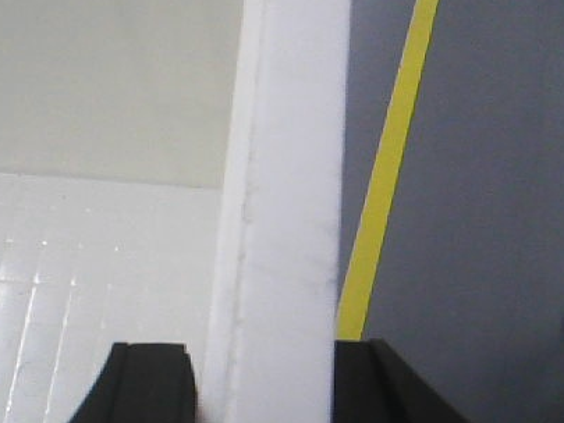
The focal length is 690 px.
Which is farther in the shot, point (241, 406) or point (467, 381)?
point (467, 381)

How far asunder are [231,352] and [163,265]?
23.8cm

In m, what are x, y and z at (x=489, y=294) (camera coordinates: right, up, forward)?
(0.374, -0.150, 1.272)

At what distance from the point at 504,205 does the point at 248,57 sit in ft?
4.33

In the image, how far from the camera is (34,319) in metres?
0.30

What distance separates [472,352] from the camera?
1.23 m

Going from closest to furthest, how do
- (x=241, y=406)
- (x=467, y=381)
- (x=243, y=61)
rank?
(x=241, y=406) → (x=243, y=61) → (x=467, y=381)

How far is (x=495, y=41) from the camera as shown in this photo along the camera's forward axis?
5.099 feet

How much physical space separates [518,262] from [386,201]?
10.51 inches

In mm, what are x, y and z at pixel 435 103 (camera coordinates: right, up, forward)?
(323, 229, 1478)

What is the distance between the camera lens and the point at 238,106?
0.12 metres

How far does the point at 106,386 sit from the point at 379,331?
117.8cm

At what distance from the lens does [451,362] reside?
1225 millimetres

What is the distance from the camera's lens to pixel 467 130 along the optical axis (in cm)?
143.2

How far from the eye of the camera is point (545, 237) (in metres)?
1.33

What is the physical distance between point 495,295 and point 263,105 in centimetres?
123.2

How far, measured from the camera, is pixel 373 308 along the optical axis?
128.5cm

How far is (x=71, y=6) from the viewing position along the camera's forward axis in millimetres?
230

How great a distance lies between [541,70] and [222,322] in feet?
5.11

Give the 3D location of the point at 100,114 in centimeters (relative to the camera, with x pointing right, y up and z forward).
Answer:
(-7.7, 4.1, 29.0)

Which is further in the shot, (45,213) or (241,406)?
(45,213)

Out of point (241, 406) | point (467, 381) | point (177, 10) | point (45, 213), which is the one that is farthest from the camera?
point (467, 381)
